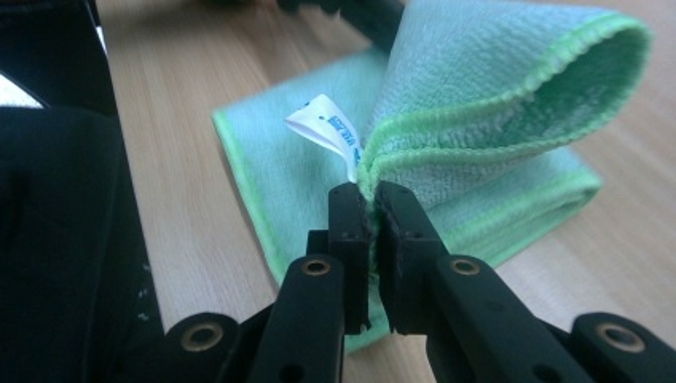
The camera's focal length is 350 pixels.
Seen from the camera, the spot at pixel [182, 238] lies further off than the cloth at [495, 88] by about 7.3 cm.
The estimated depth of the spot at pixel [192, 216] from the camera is 16.6 cm.
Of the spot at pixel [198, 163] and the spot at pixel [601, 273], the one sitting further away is the spot at pixel [198, 163].
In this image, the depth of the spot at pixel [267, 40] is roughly 21.5 cm.
